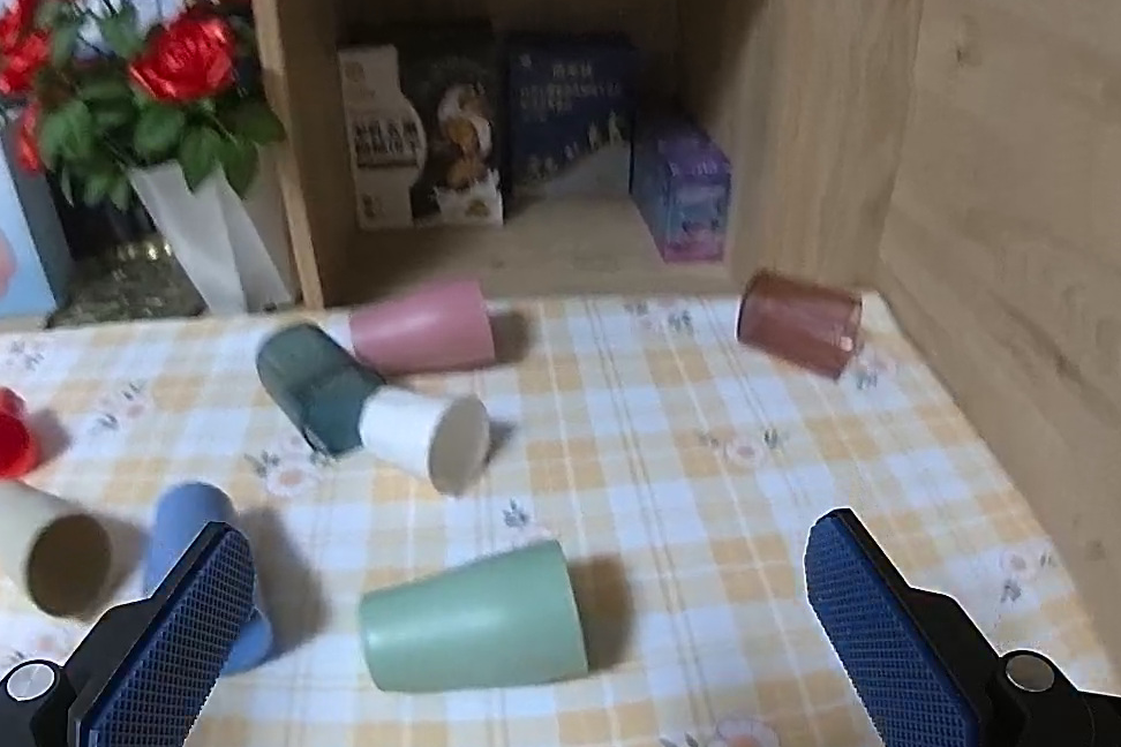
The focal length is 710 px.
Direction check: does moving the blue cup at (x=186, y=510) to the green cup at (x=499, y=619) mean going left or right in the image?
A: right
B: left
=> A
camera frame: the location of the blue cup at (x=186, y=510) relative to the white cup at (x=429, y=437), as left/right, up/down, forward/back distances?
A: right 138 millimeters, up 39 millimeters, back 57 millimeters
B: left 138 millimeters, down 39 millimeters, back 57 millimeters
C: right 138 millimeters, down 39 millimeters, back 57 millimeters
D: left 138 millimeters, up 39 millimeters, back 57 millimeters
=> B
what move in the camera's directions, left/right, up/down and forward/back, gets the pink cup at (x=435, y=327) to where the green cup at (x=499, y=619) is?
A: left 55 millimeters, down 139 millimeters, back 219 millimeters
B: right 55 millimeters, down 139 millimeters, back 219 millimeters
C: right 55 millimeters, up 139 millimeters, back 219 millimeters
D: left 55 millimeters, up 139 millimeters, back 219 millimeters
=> B
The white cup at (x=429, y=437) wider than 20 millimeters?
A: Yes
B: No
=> A
